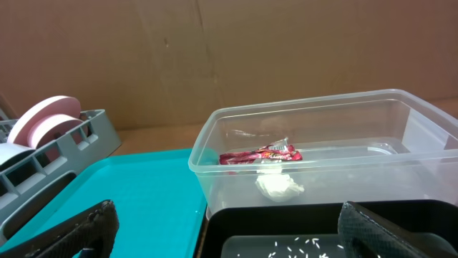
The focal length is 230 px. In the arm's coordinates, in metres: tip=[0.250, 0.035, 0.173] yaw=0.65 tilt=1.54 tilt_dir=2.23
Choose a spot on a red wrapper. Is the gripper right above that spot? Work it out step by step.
Red wrapper: pixel (261, 155)
Going straight down, the gripper lands: below the image
Error right in the image: about 0.030 m
Error up in the image: about 0.257 m
Image right, in the arm's axes = (cos(yaw), sin(yaw)) = (cos(0.65), sin(0.65)) = (0.796, 0.605)
Image up, in the arm's axes = (-sin(yaw), cos(yaw)) = (-0.605, 0.796)
Move = error right * image right + error up * image up = 0.030 * (0.796, 0.605) + 0.257 * (-0.605, 0.796) = (-0.132, 0.223) m
Target = tip + move = (0.250, 0.035) + (-0.132, 0.223) = (0.118, 0.258) m
Distance to move = sqrt((-0.132)^2 + 0.223^2) = 0.259 m
Lined up (within 0.02 m)? 0.259 >= 0.02, so no
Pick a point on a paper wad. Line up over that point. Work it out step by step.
Paper wad: pixel (278, 187)
Going straight down, the gripper lands: below the image
Error right in the image: about 0.039 m
Error up in the image: about 0.141 m
Image right, in the arm's axes = (cos(yaw), sin(yaw)) = (cos(0.65), sin(0.65)) = (0.796, 0.605)
Image up, in the arm's axes = (-sin(yaw), cos(yaw)) = (-0.605, 0.796)
Move = error right * image right + error up * image up = 0.039 * (0.796, 0.605) + 0.141 * (-0.605, 0.796) = (-0.054, 0.136) m
Target = tip + move = (0.250, 0.035) + (-0.054, 0.136) = (0.196, 0.171) m
Distance to move = sqrt((-0.054)^2 + 0.136^2) = 0.146 m
Lined up to begin with (within 0.02 m)? 0.146 >= 0.02, so no
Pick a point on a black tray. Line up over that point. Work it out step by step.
Black tray: pixel (300, 214)
Going straight down, the gripper lands: below the image
Error right in the image: about 0.062 m
Error up in the image: about 0.134 m
Image right, in the arm's axes = (cos(yaw), sin(yaw)) = (cos(0.65), sin(0.65)) = (0.796, 0.605)
Image up, in the arm's axes = (-sin(yaw), cos(yaw)) = (-0.605, 0.796)
Move = error right * image right + error up * image up = 0.062 * (0.796, 0.605) + 0.134 * (-0.605, 0.796) = (-0.032, 0.144) m
Target = tip + move = (0.250, 0.035) + (-0.032, 0.144) = (0.218, 0.179) m
Distance to move = sqrt((-0.032)^2 + 0.144^2) = 0.148 m
Lined up to begin with (within 0.02 m)? 0.148 >= 0.02, so no
